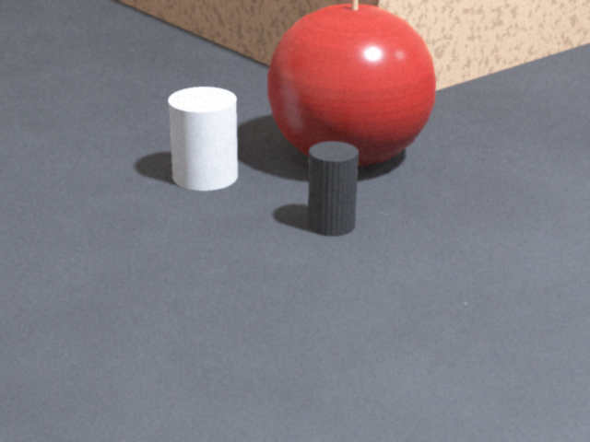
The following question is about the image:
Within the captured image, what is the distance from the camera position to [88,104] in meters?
0.467

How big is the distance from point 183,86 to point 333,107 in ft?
0.464

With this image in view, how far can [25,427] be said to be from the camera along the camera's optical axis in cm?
26.1

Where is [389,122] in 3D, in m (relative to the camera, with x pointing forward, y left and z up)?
(0.376, -0.037, 0.038)

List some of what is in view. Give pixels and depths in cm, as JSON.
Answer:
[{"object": "cylinder", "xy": [204, 138], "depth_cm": 37.7}]

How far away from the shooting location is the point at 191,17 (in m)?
0.566

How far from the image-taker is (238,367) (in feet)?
0.935

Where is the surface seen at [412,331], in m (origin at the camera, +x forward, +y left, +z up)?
(0.302, -0.037, -0.035)

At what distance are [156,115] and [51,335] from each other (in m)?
0.179

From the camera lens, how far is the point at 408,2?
0.453 m

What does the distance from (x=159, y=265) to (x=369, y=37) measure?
0.120m

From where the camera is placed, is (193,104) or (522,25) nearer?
(193,104)

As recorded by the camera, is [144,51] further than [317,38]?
Yes

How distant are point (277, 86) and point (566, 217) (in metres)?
0.123

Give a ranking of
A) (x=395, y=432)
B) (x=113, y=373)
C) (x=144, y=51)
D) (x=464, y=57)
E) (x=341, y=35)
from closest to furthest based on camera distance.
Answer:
(x=395, y=432) < (x=113, y=373) < (x=341, y=35) < (x=464, y=57) < (x=144, y=51)

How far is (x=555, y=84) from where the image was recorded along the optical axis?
0.499 metres

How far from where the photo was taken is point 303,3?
48.2 cm

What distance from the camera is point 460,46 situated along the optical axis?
19.23 inches
